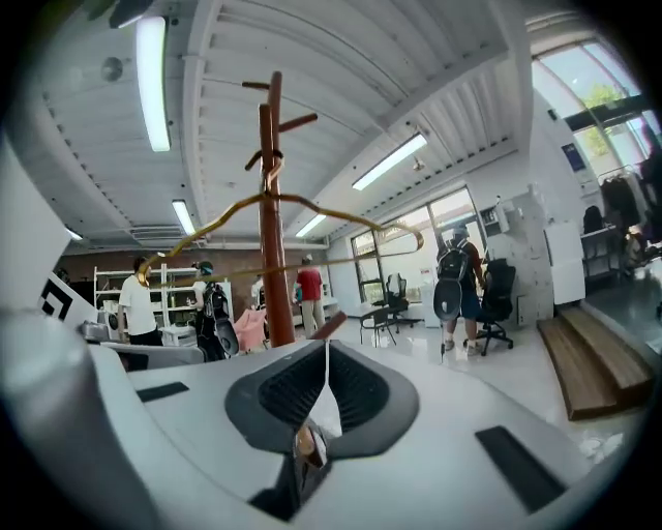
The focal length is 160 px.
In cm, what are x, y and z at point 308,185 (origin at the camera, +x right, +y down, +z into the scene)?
(-40.1, -137.5, 258.5)

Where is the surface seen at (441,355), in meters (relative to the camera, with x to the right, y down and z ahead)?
(1.394, 1.170, 1.583)

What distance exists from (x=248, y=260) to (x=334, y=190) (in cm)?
290.0

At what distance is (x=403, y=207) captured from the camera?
3219mm

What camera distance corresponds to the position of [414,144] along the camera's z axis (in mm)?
1420

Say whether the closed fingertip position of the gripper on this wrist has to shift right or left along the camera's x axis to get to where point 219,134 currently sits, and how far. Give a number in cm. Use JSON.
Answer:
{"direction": "left", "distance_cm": 124.8}

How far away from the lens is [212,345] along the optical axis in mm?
1415

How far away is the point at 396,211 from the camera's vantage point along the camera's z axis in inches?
133.68

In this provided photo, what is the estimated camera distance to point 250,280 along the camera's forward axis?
3881 millimetres

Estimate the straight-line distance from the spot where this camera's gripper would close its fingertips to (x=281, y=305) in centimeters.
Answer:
9.9

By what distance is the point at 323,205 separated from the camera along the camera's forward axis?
3.29 meters

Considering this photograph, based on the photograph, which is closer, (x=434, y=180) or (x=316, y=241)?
(x=434, y=180)

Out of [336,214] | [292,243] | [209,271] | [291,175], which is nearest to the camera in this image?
[336,214]

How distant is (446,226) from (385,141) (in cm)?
208.7

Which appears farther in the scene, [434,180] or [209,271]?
[434,180]

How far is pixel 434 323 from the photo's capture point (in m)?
2.46

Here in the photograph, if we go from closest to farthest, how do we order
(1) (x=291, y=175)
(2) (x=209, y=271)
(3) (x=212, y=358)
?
(3) (x=212, y=358) → (2) (x=209, y=271) → (1) (x=291, y=175)

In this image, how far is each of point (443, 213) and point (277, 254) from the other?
3.68 meters

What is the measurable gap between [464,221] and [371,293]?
2.83 meters

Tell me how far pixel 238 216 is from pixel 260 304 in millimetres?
1976

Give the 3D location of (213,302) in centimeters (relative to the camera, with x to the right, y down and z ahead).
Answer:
(-128.6, 42.7, 144.8)

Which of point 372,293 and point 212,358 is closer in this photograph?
point 212,358

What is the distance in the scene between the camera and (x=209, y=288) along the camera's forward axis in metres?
1.49

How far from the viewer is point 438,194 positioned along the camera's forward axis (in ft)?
8.73

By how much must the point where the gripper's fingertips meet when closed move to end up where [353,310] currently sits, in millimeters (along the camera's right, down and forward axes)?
(640, 1300, 4326)

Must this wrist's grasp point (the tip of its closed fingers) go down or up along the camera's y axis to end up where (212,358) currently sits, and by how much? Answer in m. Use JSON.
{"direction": "down", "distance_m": 1.037}

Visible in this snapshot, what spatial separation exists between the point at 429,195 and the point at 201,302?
13.491 ft
